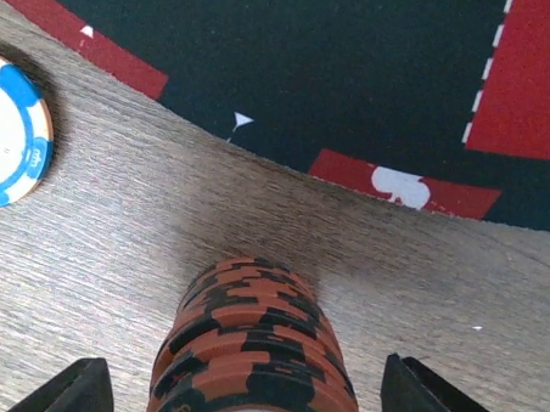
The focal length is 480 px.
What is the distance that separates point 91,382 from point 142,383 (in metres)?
0.060

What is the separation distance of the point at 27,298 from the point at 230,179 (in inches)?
2.68

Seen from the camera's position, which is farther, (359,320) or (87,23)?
(359,320)

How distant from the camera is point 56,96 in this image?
4.57 inches

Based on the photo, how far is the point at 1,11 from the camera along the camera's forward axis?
0.111 meters

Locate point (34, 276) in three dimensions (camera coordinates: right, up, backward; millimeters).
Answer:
(-67, -20, -128)

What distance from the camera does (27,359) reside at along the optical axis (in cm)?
13.4

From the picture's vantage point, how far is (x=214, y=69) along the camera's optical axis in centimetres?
11.3

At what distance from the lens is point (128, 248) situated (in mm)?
126

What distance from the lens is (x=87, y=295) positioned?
0.130 metres

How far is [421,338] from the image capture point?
13.5 cm

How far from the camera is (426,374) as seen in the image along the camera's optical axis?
8.2 cm

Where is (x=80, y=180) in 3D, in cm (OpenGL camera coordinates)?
(-5.1, 0.7, -12.1)

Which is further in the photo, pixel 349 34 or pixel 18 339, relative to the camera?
pixel 18 339

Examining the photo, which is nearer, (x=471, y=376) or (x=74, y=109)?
(x=74, y=109)

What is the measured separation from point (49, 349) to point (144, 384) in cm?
3.0

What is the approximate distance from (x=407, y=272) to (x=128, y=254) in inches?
2.98

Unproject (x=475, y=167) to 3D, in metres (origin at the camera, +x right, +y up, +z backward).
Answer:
(0.049, 0.010, -0.120)

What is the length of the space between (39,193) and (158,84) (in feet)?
0.145

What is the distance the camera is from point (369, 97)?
116 millimetres

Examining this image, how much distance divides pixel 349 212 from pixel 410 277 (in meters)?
0.025
